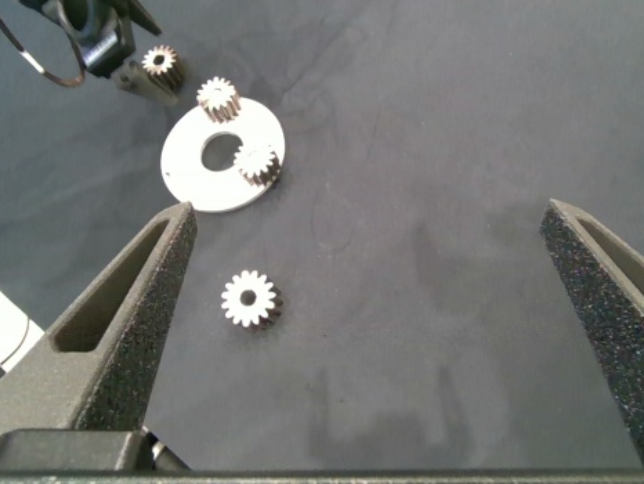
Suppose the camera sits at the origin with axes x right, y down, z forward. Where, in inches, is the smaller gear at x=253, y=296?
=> (-2.7, 2.2, 16.4)
